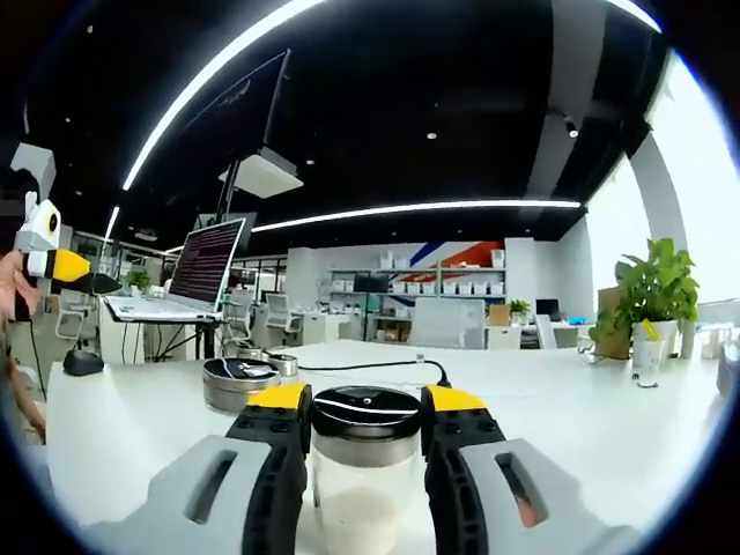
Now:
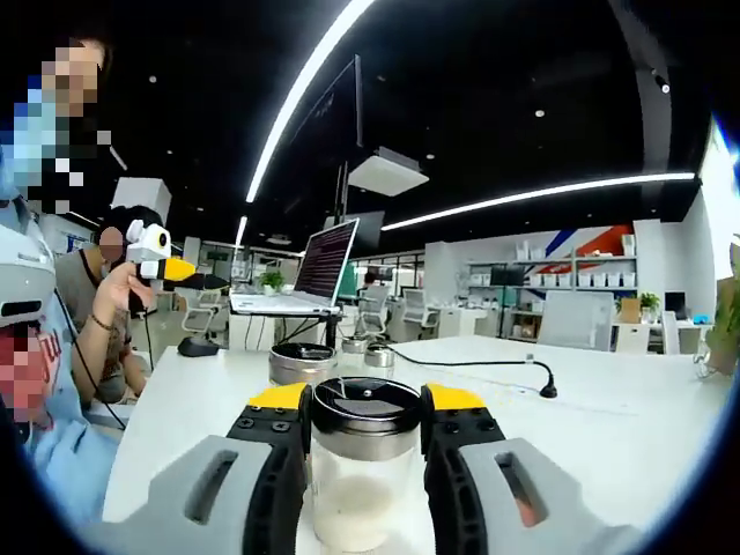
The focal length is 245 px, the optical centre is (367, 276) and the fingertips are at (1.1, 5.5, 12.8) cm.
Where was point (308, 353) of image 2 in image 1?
[250, 371]
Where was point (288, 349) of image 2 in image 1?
[224, 369]
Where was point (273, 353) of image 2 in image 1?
[208, 372]
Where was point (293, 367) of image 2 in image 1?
[236, 389]
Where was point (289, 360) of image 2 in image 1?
[231, 381]
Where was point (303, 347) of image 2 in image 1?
[244, 363]
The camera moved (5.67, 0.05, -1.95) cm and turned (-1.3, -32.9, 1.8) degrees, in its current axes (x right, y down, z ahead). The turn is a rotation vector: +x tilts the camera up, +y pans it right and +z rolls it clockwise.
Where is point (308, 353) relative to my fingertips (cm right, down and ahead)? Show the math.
Match in image 1: (250, 371)
Lens distortion: too large to triangulate
Depth by eye ≈ 17.8 cm
Right of the camera ≈ -4.6 cm
Down from the camera ≈ 5.9 cm
From the fingertips = (right, down, depth) - fingertips = (-4.6, 5.9, 17.8) - (1.1, 5.5, 12.8) = (-5.7, 0.4, 5.0) cm
Is that point where the fingertips would close? no
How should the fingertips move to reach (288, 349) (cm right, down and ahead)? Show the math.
Match in image 1: (224, 369)
Lens distortion: too large to triangulate
Depth by eye ≈ 18.2 cm
Right of the camera ≈ -6.3 cm
Down from the camera ≈ 5.9 cm
From the fingertips = (right, down, depth) - fingertips = (-6.3, 5.9, 18.2) - (1.1, 5.5, 12.8) = (-7.4, 0.4, 5.4) cm
Is that point where the fingertips would close? no
